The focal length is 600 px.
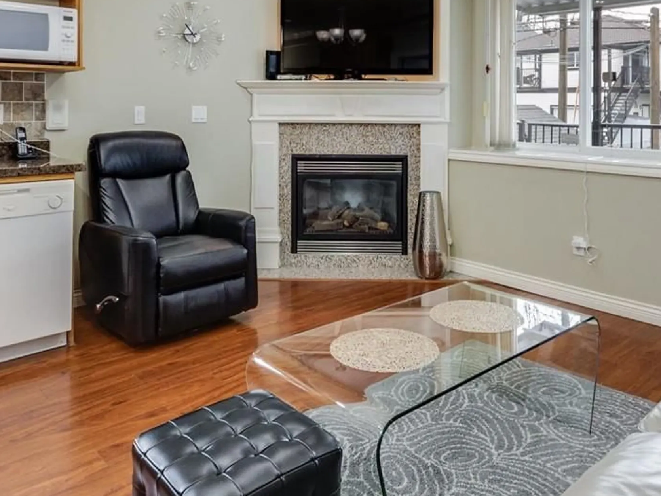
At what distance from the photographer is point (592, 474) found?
4.22 feet

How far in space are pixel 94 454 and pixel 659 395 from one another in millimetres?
2193

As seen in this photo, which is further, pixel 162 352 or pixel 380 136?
pixel 380 136

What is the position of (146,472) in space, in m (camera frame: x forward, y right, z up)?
(1.46, -0.40, -0.48)

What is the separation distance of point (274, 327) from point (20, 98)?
6.22 feet

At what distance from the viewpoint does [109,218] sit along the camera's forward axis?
339cm

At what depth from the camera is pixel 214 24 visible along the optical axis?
3.97 m

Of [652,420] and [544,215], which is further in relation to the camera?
[544,215]

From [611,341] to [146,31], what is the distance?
10.6 ft

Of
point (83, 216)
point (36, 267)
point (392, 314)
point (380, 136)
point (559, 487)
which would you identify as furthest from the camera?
point (380, 136)

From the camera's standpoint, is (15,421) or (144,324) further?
(144,324)

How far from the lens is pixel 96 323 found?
344 centimetres

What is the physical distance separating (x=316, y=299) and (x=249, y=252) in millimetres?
651

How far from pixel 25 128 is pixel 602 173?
330 cm

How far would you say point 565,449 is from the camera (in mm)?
2182

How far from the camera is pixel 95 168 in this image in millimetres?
3419

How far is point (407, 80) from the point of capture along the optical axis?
13.7 ft

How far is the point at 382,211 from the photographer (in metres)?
4.54

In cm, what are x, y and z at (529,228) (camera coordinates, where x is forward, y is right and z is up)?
(388, 131, 16)

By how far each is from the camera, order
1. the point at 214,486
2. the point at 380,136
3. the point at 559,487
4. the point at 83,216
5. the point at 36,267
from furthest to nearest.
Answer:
the point at 380,136 > the point at 83,216 > the point at 36,267 > the point at 559,487 > the point at 214,486

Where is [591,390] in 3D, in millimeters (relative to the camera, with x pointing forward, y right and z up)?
(2611, 1111, -573)

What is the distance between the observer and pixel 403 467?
2113 mm

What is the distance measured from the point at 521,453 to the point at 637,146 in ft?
7.35
